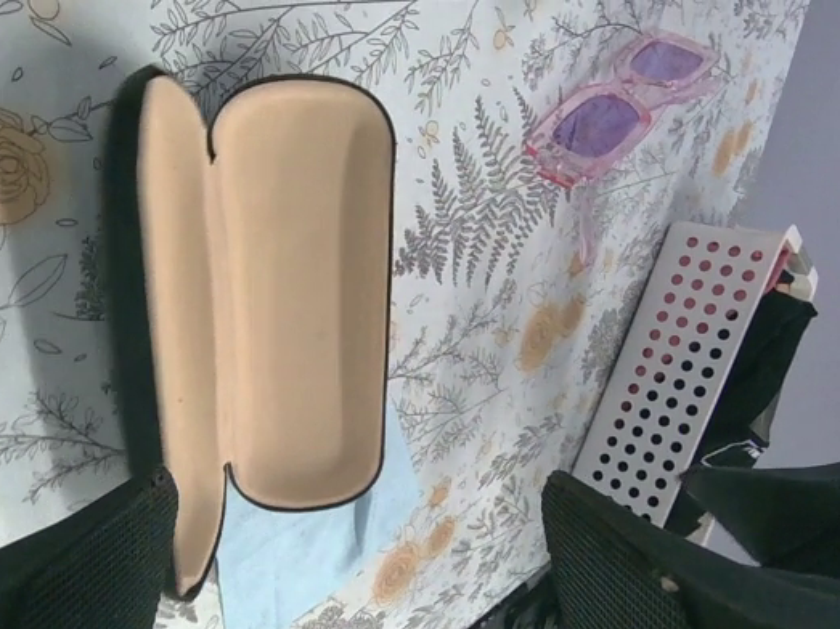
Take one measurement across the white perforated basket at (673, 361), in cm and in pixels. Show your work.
Actual size ~ 8.1 cm
Edges: (628, 330), (728, 378)
Size in the image = sqrt((728 - 628)**2 + (378 - 330)**2) = 111 px
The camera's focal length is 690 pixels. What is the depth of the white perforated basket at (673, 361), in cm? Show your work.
Distance from the camera = focal length * actual size / size in the image = 690 * 8.1 / 111 = 50.4 cm
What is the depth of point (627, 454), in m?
0.54
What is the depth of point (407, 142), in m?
0.29
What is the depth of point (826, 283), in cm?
69.0
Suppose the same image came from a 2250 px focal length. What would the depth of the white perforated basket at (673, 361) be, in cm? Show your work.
Distance from the camera = focal length * actual size / size in the image = 2250 * 8.1 / 111 = 164.2 cm
